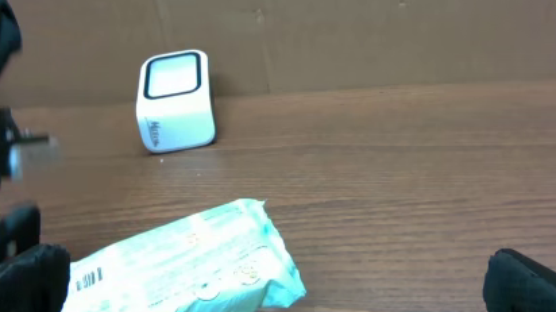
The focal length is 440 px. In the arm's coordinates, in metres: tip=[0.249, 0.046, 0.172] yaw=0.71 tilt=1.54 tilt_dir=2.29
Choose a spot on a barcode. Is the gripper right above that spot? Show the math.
Barcode: pixel (91, 278)
Where the gripper would land: below the image
Offset right in the image ≈ -0.103 m
Offset up in the image ≈ 0.082 m
Image right, in the arm's axes = (cos(yaw), sin(yaw)) = (cos(0.71), sin(0.71)) = (0.758, 0.652)
Image up, in the arm's axes = (-sin(yaw), cos(yaw)) = (-0.652, 0.758)
Move = offset right × image right + offset up × image up = -0.103 × (0.758, 0.652) + 0.082 × (-0.652, 0.758) = (-0.132, -0.005) m
New position = tip + move = (0.249, 0.046) + (-0.132, -0.005) = (0.117, 0.041) m
Distance to move = √((-0.132)² + (-0.005)²) = 0.132 m
Lined up (within 0.02 m)? 0.132 ≥ 0.02, so no
